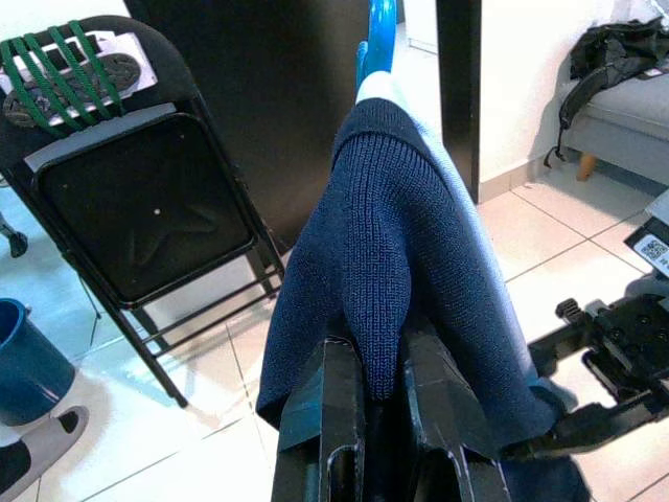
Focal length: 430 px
(1) How far is pixel <576, 220> from where the picture was taken, in centimeters? No need to be exact. Reply in plain English.
Solution: I'd say 128 centimetres.
(2) How much farther than pixel <60, 154> is pixel <95, 389> from the camera, in centimeters? No need to be exact. Reply in plain English.
Solution: My estimate is 28 centimetres.
(3) Please report the distance between the lens and pixel <402, 177>. Use centimeters. No need to be exact. Reply in plain English.
Solution: Pixel <402, 177> sits about 8 centimetres away.
(4) Please report the distance between the lens and pixel <603, 22>. Use centimeters. No need to be exact. Reply in plain English.
Solution: It's roughly 122 centimetres from the lens.
(5) Who's farther from the camera here, pixel <61, 407> or pixel <404, 116>? Reply in plain English.
Solution: That's pixel <61, 407>.
(6) How far is pixel <61, 407> to pixel <603, 22>, in centimeters? No need to be exact. Reply in plain English.
Solution: 185 centimetres
